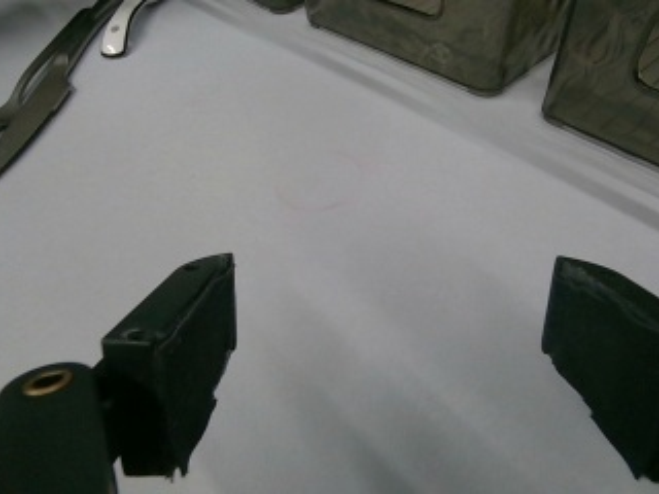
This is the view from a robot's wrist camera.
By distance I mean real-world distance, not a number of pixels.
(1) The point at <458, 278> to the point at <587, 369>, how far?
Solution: 7.8 cm.
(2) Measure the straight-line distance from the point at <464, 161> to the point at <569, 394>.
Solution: 10.6 cm.
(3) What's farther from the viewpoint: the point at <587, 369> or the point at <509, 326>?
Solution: The point at <509, 326>.
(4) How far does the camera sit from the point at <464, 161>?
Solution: 19.6 cm.
